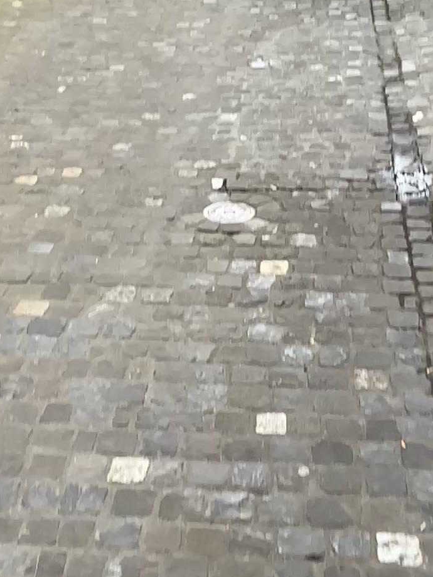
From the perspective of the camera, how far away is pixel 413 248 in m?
3.26

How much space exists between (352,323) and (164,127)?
173 centimetres

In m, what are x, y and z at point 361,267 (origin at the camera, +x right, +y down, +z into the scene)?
(0.47, -0.07, 3.18)

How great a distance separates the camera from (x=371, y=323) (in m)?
2.88

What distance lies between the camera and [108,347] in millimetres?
2804

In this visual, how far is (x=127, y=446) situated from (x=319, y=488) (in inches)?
18.8

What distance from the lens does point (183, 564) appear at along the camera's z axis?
2.06 meters

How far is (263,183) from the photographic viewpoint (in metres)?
3.75

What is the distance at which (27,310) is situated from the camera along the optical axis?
118 inches

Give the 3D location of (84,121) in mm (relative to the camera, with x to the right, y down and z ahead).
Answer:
(-581, -734, 4378)

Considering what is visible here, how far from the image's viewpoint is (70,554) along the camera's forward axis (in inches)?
82.7

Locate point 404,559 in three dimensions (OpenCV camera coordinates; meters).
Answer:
(0.38, 0.55, 2.06)

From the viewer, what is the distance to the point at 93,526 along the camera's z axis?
2173 millimetres

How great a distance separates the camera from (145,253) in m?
3.29
